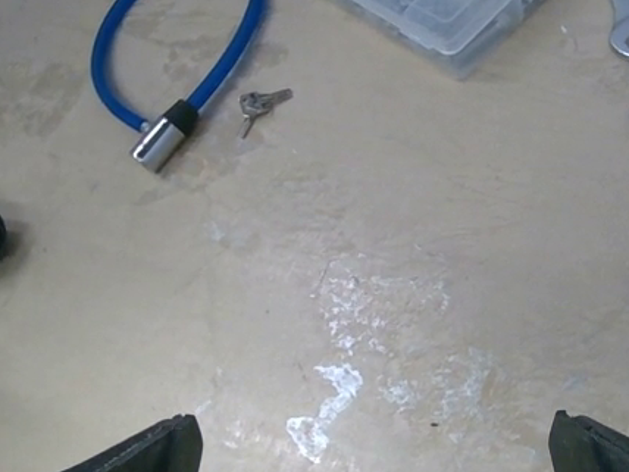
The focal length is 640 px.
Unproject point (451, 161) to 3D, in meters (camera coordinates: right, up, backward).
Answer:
(0.092, 0.049, -0.422)

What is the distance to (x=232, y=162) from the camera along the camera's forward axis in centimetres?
50.6

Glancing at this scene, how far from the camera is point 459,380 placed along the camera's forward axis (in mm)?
352

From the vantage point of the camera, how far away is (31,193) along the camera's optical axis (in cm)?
59.2

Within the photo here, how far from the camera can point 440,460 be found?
1.102 feet

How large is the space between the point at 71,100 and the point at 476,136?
39.7cm

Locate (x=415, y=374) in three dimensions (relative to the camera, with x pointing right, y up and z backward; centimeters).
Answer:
(5.9, -8.1, -36.5)

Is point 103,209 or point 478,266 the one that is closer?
point 478,266

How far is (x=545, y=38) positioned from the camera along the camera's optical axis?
0.43 m

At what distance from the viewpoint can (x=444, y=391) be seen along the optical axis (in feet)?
1.16

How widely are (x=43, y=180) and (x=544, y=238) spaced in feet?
1.44

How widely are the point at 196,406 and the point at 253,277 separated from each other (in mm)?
94

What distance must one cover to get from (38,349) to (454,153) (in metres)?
0.34

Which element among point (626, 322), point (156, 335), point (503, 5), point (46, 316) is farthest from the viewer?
point (46, 316)

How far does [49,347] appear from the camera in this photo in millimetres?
498

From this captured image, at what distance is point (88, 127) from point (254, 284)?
258 millimetres

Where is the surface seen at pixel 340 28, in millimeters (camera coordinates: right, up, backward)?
(22, 165, -524)

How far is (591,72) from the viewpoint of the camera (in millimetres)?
407

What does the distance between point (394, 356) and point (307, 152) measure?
17.6cm

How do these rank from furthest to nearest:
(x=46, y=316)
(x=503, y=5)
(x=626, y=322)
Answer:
(x=46, y=316) > (x=503, y=5) > (x=626, y=322)

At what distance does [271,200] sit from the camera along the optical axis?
47.2cm

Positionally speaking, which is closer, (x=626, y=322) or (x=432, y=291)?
(x=626, y=322)

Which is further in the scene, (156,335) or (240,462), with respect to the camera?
(156,335)
